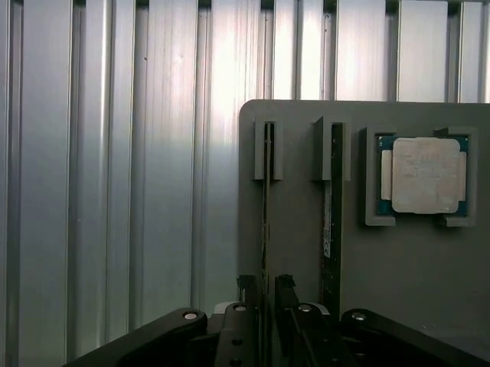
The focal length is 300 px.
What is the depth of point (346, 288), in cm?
18.3
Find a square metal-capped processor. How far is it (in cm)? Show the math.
Position in the image: (426, 183)
Endpoints: (426, 138), (426, 213)
Apparent size = 213 - 138 = 75 px
Actual size ≈ 4.3 cm
Depth = focal length * actual size / apparent size = 300 * 4.3 / 75 = 17.2 cm
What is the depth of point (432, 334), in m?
0.18
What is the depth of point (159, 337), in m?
0.08
